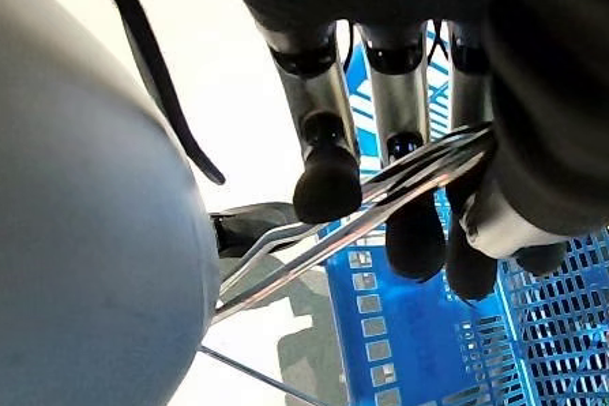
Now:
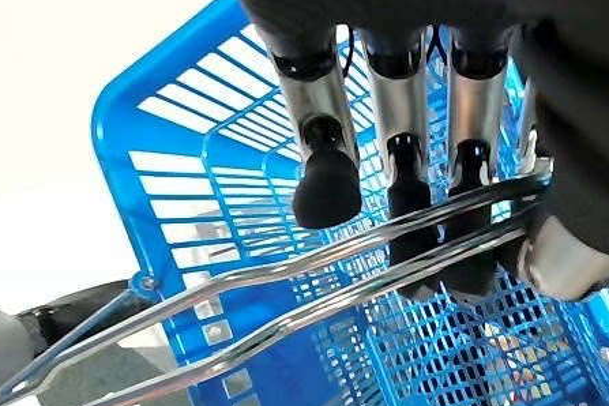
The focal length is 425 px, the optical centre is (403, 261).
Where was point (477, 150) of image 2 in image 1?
moved
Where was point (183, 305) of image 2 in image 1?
moved
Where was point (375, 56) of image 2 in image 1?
on the gripper
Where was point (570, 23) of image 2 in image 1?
on the gripper
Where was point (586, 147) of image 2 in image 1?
on the gripper
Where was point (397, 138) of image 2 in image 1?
on the gripper
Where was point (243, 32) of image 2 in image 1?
hidden
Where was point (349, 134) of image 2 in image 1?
on the gripper
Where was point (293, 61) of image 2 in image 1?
on the gripper
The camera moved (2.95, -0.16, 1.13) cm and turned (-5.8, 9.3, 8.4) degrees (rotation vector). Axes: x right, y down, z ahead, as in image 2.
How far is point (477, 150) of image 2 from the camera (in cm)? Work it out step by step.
Same point in image 1: it moved, so can't triangulate
Depth by eye ~ 13.5 cm
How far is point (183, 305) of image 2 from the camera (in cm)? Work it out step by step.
Same point in image 1: it moved, so can't triangulate
Depth by eye ~ 15.8 cm
